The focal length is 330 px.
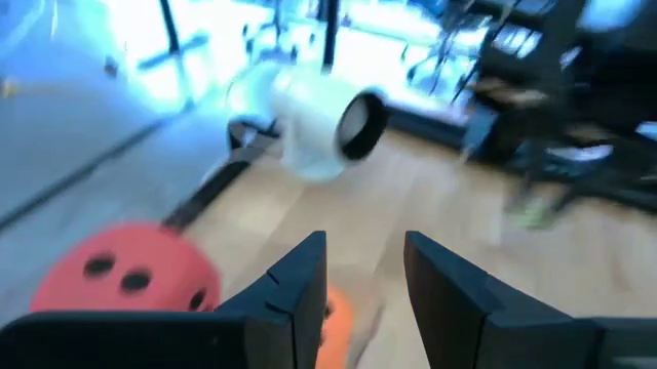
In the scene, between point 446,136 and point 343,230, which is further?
point 446,136

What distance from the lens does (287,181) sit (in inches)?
22.95

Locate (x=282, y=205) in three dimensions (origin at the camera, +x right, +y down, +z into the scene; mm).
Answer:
(-78, 28, 538)

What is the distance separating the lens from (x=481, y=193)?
2.005ft

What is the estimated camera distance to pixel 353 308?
1.357 feet

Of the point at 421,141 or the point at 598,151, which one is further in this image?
the point at 421,141

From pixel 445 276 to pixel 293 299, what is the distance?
1.35 inches

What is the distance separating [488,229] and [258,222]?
14.54 inches

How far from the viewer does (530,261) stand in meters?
0.494

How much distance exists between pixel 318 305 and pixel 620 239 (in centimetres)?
66.8

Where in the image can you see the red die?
(123, 272)

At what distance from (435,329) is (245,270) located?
390 mm

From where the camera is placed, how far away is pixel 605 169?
0.263 m

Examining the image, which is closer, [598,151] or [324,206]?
[598,151]

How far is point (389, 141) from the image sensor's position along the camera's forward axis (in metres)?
0.721

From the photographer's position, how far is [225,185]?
560 mm

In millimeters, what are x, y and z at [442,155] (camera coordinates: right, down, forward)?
(235, -69, 699)

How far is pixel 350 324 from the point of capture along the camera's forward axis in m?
0.310
